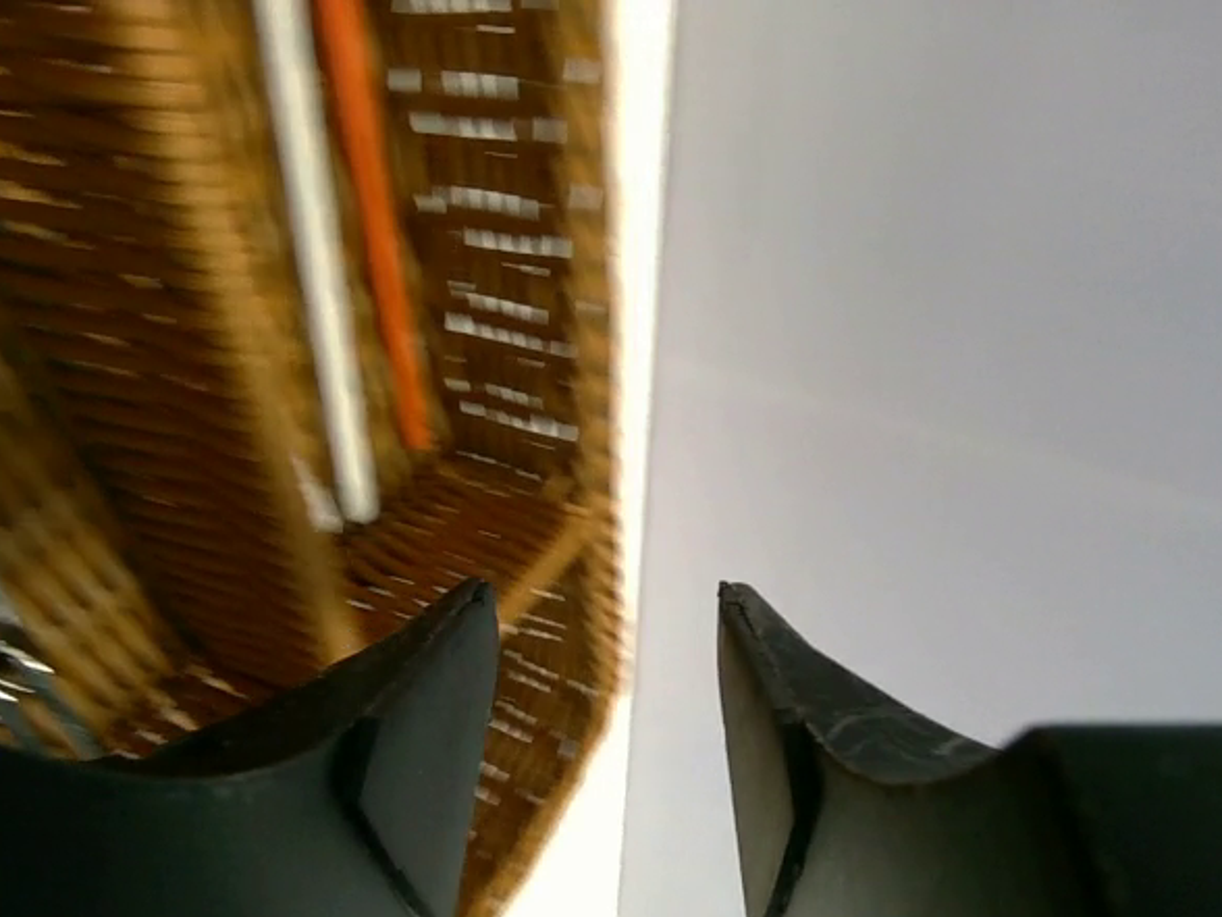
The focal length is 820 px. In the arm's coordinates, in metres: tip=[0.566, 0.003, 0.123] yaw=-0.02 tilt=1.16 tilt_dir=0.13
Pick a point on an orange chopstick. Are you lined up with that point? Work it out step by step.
Orange chopstick: at (385, 265)
Spot straight below the gripper: (217, 464)
Gap right in the picture: about 0.059 m
Gap up in the picture: about 0.022 m
Picture right, in the arm's axes = (cos(yaw), sin(yaw)) = (cos(-0.02), sin(-0.02)) = (1.000, -0.020)
Picture up, in the arm's axes = (-sin(yaw), cos(yaw)) = (0.020, 1.000)
Move = gap right * picture right + gap up * picture up = 0.059 * (1.000, -0.020) + 0.022 * (0.020, 1.000) = (0.059, 0.021) m
Goal = tip + move = (0.566, 0.003) + (0.059, 0.021) = (0.625, 0.024) m
Length of the move = sqrt(0.059^2 + 0.021^2) = 0.063 m
Lined up (within 0.02 m)? 0.063 >= 0.02, so no
